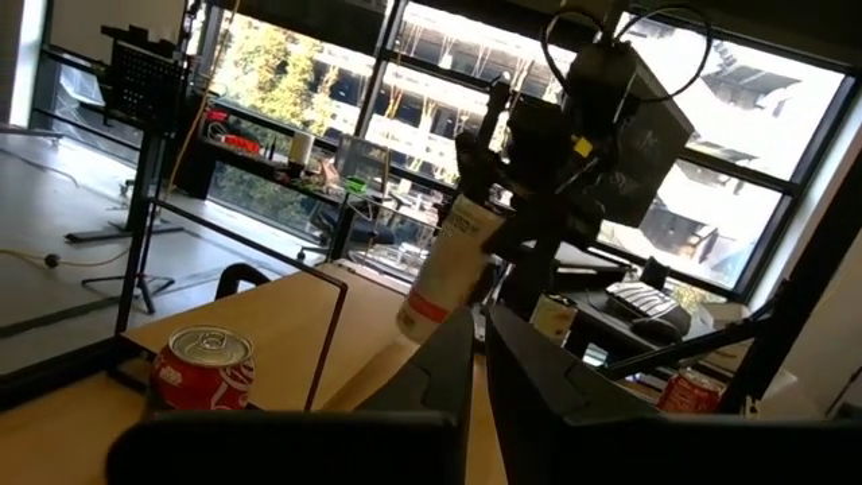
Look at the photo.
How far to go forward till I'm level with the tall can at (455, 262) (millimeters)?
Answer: 289 millimeters.
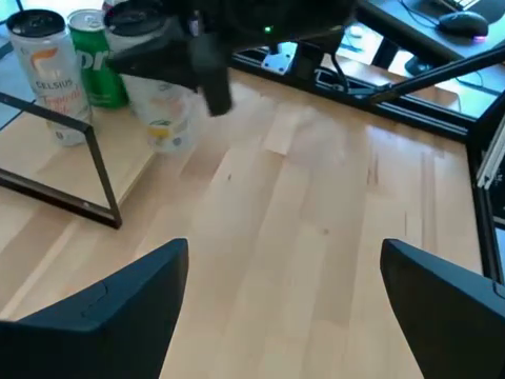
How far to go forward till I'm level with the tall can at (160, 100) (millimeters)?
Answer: 246 millimeters.
